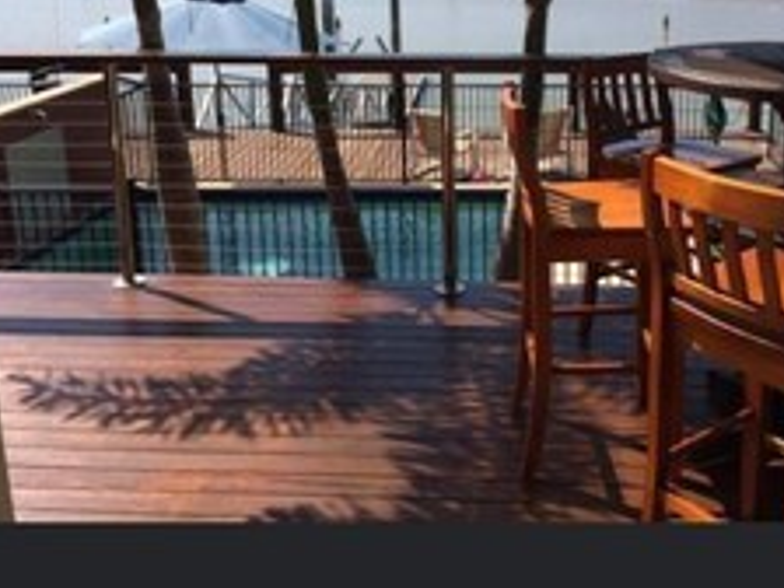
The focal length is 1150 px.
> What is the maximum extent of the wooden bar stool at (579, 246)?
1) 1.9 ft
2) 3.7 ft
2
